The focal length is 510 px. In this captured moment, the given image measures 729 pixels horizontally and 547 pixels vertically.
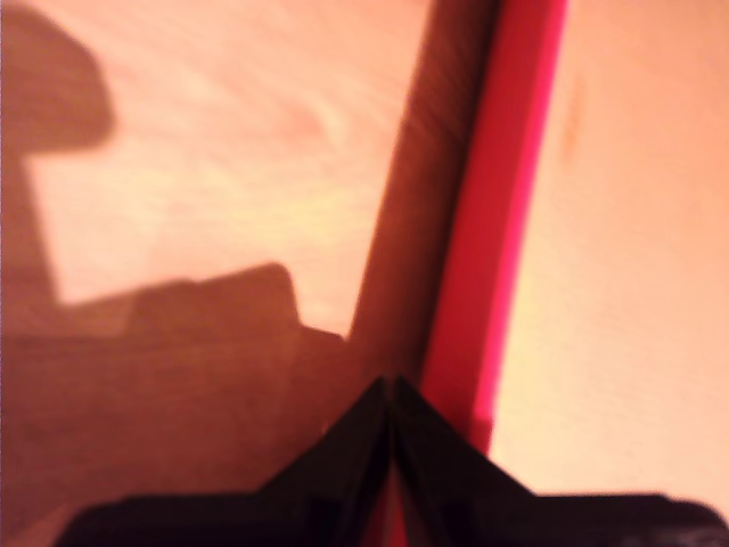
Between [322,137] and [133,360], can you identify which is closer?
[133,360]

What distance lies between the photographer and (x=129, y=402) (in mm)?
124

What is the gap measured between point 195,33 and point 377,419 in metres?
0.112

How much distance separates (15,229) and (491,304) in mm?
106

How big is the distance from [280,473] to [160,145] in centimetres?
9.1

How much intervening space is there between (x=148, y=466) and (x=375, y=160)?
0.114 meters

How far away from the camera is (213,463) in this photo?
135 millimetres

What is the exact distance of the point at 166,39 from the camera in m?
0.134

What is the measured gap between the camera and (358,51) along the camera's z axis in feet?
0.571

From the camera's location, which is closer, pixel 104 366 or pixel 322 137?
pixel 104 366

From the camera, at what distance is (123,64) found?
0.127 m

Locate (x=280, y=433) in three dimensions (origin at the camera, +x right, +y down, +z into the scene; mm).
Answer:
(-28, 43, 148)

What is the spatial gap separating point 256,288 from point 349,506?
0.268 feet

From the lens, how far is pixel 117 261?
12.5cm

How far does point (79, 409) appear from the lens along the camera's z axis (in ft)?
0.384

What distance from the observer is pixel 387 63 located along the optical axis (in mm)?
181

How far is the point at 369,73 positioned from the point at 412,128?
0.079 ft

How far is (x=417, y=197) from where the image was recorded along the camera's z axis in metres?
0.185

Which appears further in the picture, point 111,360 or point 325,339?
point 325,339

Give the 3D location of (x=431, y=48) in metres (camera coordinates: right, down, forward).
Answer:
(0.020, -0.088, 0.192)

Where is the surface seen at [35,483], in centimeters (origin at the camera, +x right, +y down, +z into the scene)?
(-7.3, 4.3, 11.1)
